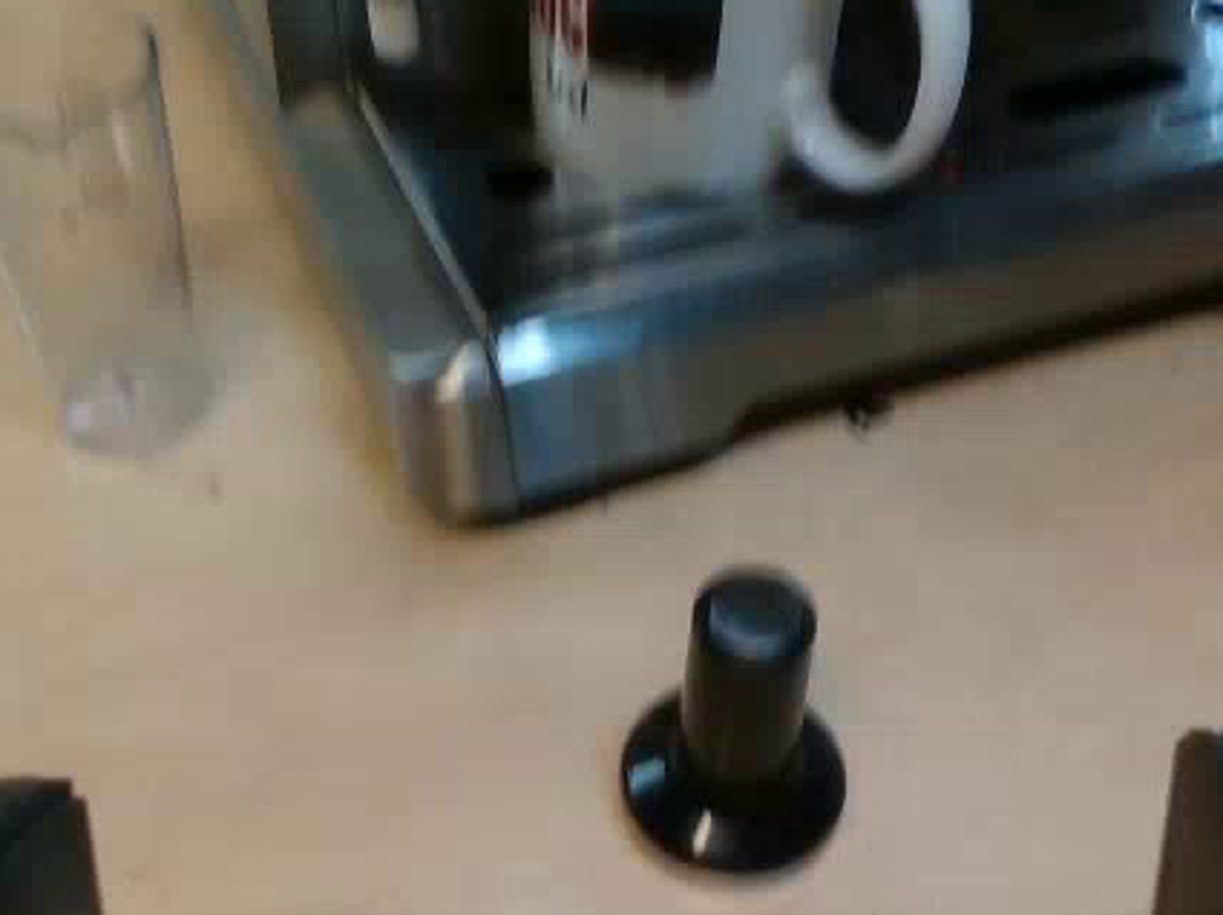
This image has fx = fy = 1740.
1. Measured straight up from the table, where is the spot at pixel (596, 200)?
5.6 cm.
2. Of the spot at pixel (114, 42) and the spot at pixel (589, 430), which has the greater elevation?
The spot at pixel (114, 42).
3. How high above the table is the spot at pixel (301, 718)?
0.0 cm.
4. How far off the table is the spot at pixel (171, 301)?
4.4 cm.
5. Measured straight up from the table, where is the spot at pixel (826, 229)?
5.6 cm.
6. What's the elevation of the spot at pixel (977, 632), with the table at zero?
0.0 cm.
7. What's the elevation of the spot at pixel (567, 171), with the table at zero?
5.6 cm.
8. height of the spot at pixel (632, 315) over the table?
5.4 cm.
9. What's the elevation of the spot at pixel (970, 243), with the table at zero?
5.2 cm.
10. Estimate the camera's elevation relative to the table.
33.1 cm.
